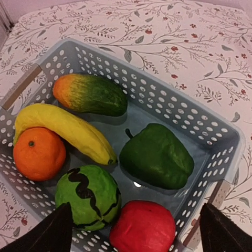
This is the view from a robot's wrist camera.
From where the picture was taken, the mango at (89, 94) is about 23.7 centimeters away.
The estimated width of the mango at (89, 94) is 5.5 centimeters.
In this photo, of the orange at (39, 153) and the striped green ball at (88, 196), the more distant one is the orange.
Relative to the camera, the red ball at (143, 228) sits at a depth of 15.7 centimeters.
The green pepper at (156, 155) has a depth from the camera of 19.3 centimeters.
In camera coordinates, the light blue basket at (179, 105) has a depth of 21.8 centimeters.
